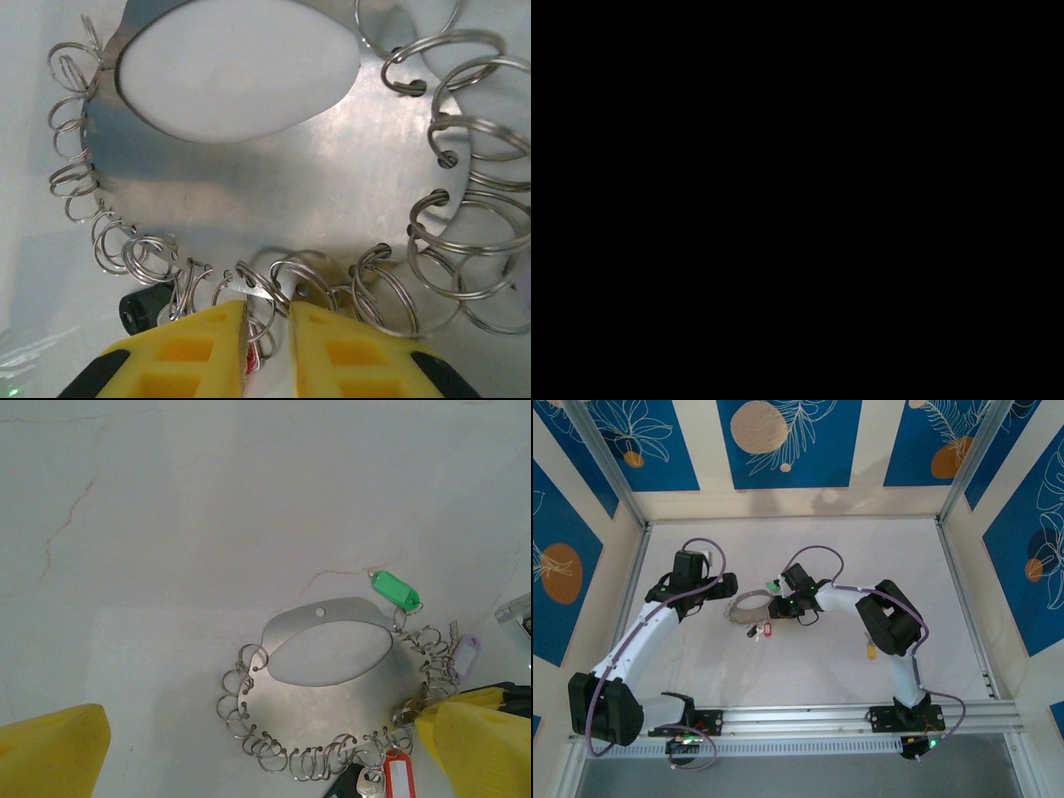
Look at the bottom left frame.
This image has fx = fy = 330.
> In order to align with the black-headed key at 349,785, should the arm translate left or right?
Looks like right.
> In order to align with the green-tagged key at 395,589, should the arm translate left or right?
Looks like right.
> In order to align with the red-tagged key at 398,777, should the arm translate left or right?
Looks like right.
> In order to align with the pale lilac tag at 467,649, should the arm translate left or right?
Looks like right.
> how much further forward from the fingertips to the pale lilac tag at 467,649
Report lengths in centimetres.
18.2 centimetres in the pointing direction.
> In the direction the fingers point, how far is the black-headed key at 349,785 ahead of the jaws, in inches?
Estimated 3.7 inches.
